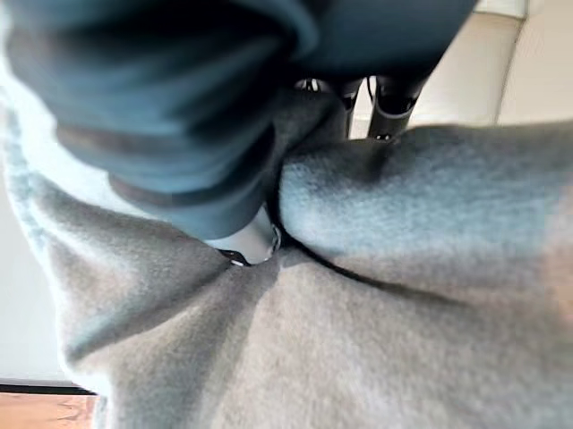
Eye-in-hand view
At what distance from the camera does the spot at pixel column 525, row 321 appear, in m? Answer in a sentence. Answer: Judging by eye, the spot at pixel column 525, row 321 is 0.071 meters from the camera.
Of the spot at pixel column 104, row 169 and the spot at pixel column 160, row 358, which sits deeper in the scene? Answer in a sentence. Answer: Between the spot at pixel column 104, row 169 and the spot at pixel column 160, row 358, the greater distance from the camera belongs to the spot at pixel column 160, row 358.
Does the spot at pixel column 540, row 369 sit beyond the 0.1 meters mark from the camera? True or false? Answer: false
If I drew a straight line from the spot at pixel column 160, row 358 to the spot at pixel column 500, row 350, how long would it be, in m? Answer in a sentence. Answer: The 3D distance between the spot at pixel column 160, row 358 and the spot at pixel column 500, row 350 comes to 0.097 meters.
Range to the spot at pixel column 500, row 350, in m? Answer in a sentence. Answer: Measured from the camera, the spot at pixel column 500, row 350 is 0.070 meters away.
